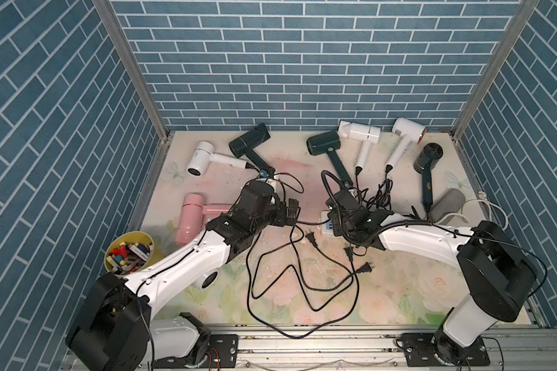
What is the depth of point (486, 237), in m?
0.488
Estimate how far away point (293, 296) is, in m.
0.838
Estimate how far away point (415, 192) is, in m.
1.056
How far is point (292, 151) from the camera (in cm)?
116.5
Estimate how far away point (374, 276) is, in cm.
88.0
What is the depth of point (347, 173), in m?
1.084
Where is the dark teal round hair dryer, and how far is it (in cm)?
(430, 152), 102.7 cm
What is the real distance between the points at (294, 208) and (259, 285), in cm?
26.8
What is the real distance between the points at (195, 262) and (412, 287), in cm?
62.6
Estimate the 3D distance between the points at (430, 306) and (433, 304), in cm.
1.4
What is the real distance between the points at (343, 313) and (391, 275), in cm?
17.8
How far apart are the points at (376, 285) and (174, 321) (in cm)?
52.7
